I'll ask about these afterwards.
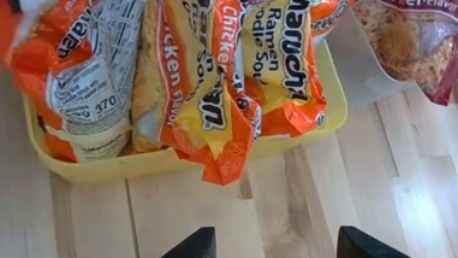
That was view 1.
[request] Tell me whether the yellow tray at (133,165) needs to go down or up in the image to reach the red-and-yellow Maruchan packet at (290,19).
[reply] up
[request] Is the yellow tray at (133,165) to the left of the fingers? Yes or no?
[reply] yes
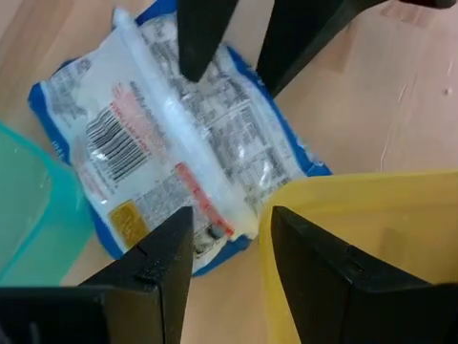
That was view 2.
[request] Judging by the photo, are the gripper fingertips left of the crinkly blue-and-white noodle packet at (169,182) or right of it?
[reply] right
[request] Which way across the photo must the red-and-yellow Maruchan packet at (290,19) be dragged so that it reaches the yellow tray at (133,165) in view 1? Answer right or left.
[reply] left
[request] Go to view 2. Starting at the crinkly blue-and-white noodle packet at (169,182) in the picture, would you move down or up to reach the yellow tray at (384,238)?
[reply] down
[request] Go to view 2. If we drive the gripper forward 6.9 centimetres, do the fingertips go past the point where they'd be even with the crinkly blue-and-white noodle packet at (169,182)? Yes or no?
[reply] yes
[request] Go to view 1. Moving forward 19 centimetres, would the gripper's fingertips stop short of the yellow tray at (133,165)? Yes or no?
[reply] no
